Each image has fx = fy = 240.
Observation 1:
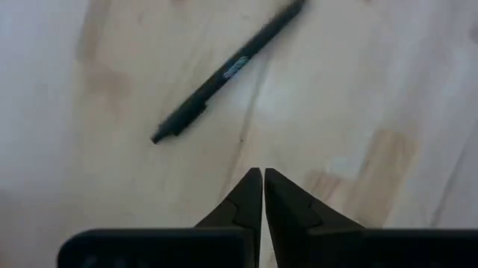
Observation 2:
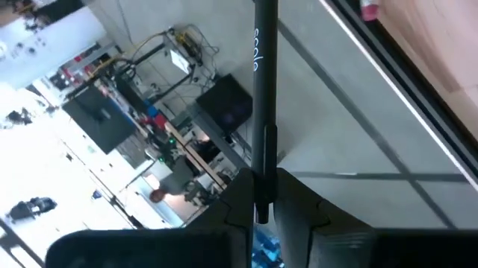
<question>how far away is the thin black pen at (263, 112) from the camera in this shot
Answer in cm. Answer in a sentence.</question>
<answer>In this image, the depth of the thin black pen at (263, 112) is roughly 9.9 centimetres.</answer>
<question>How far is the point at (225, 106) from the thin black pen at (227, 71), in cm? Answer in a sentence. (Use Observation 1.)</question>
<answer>The distance of the point at (225, 106) from the thin black pen at (227, 71) is about 2.4 centimetres.</answer>
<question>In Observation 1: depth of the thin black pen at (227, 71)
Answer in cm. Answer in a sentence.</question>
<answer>The thin black pen at (227, 71) is at a depth of 16.5 centimetres.</answer>
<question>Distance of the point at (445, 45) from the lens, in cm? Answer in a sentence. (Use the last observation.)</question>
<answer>From the lens, the point at (445, 45) is about 23.4 centimetres away.</answer>
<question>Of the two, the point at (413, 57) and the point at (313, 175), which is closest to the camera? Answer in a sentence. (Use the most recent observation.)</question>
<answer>Of the point at (413, 57) and the point at (313, 175), nearest the camera position is the point at (413, 57).</answer>
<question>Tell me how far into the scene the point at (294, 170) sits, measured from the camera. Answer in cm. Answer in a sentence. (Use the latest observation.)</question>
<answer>Along the camera's viewing axis, the point at (294, 170) is 296.3 centimetres out.</answer>
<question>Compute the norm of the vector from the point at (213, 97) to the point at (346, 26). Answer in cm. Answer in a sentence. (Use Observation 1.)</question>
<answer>The estimated distance from the point at (346, 26) to the point at (213, 97) is 11.0 centimetres.</answer>
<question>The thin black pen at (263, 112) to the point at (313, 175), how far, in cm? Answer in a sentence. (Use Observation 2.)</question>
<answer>The segment joining the thin black pen at (263, 112) and the point at (313, 175) has a length of 273.7 centimetres.</answer>
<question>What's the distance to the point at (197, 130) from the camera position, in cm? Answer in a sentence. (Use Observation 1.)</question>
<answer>From where the picture was taken, the point at (197, 130) is about 16.9 centimetres away.</answer>
